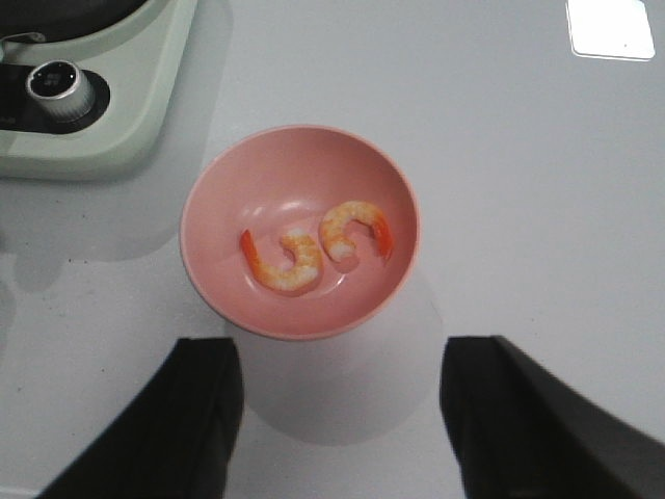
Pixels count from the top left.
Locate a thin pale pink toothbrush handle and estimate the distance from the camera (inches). I don't see a thin pale pink toothbrush handle.
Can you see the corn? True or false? False
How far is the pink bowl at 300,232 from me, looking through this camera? 13.2 inches
